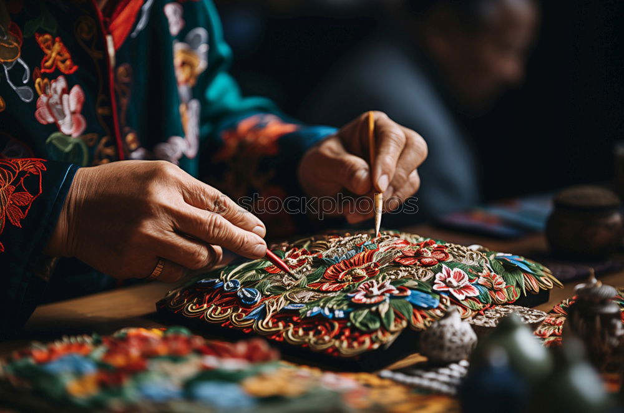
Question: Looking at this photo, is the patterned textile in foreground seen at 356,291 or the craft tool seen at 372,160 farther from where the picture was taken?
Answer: The craft tool.

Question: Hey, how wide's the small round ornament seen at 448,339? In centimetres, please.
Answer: About 3.7 cm.

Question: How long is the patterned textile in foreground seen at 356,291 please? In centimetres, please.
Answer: About 30.3 cm.

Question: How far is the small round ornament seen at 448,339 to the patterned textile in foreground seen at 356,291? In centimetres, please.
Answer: About 9.0 cm.

